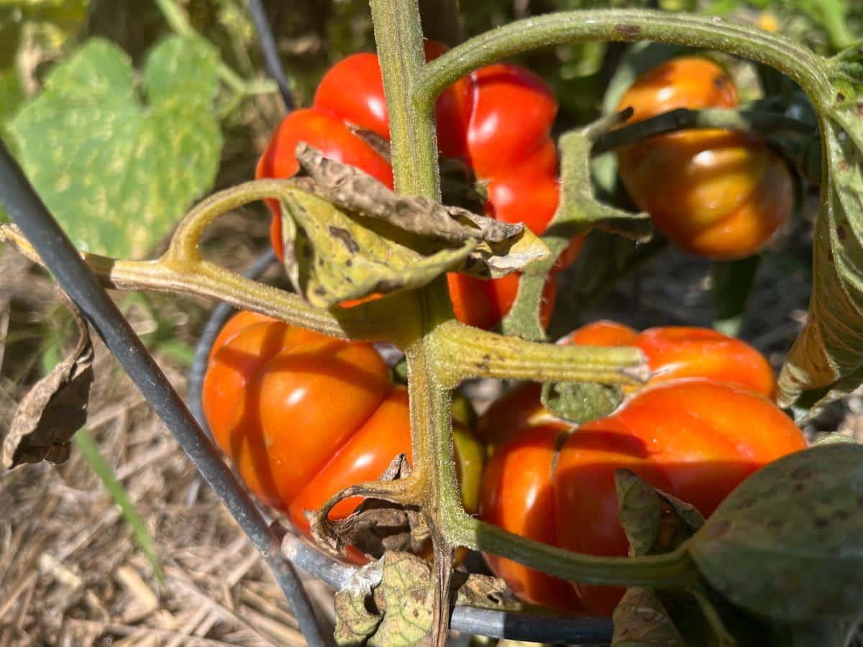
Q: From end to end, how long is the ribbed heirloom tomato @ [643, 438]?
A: Looks like 105 millimetres.
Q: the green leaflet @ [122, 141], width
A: Around 90 millimetres, I'd say.
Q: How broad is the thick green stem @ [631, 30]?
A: It measures about 8 millimetres.
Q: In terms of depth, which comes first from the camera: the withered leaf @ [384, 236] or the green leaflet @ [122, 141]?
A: The withered leaf is closest.
